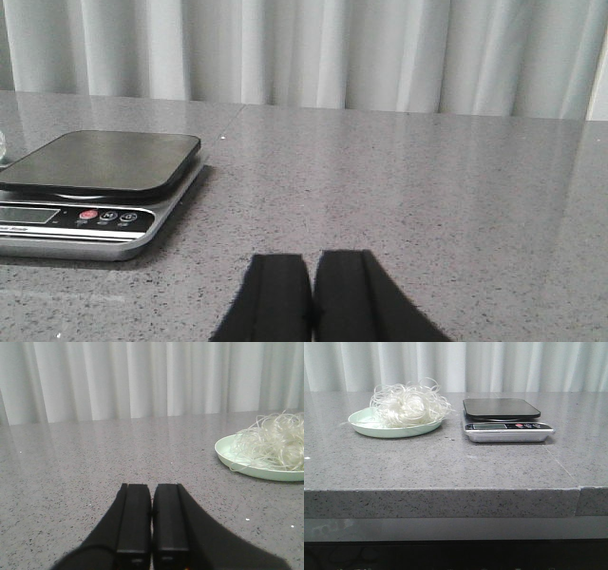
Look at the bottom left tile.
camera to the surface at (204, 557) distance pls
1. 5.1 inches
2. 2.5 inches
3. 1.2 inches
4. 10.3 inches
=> 2
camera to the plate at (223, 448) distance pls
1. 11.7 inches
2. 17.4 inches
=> 2
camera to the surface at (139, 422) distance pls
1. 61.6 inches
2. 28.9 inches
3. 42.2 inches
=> 2
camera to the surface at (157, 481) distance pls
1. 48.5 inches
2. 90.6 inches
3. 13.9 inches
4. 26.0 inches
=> 3
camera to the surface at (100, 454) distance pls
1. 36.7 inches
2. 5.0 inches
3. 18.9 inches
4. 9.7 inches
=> 3
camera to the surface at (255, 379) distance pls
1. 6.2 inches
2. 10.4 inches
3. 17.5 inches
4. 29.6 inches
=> 4
